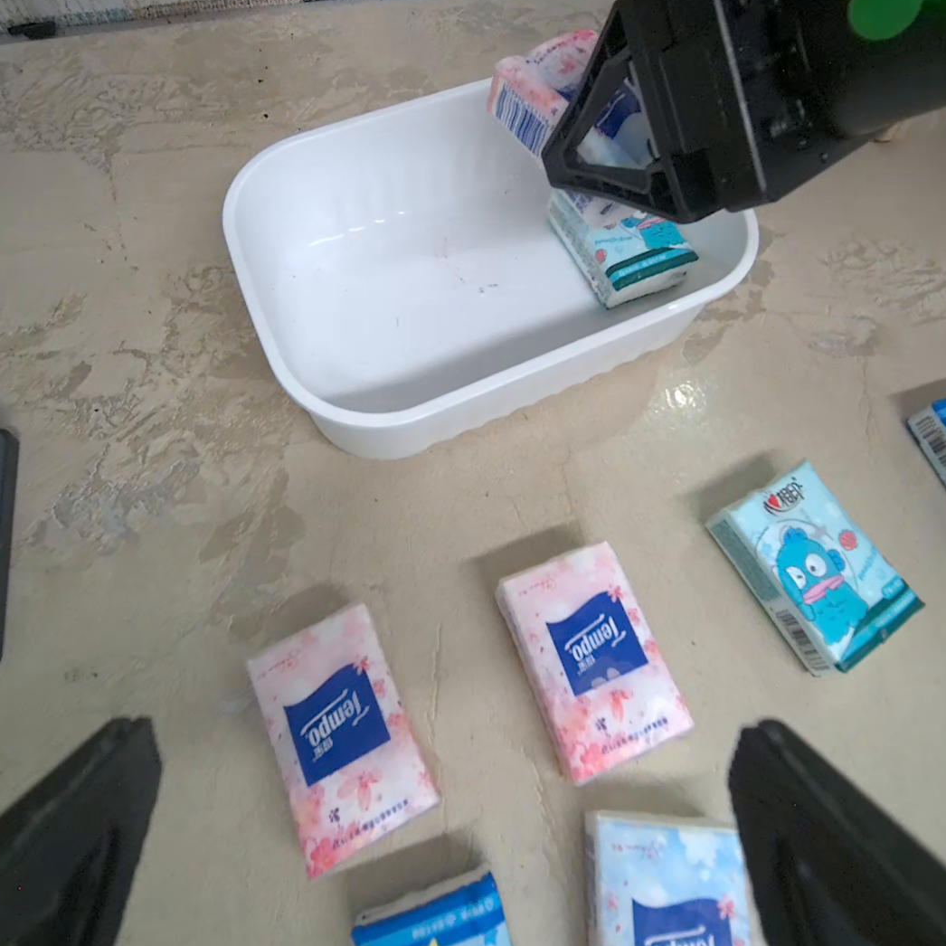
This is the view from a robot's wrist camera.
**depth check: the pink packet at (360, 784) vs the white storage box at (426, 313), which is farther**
The white storage box.

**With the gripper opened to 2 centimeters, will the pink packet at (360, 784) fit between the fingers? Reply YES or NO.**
NO.

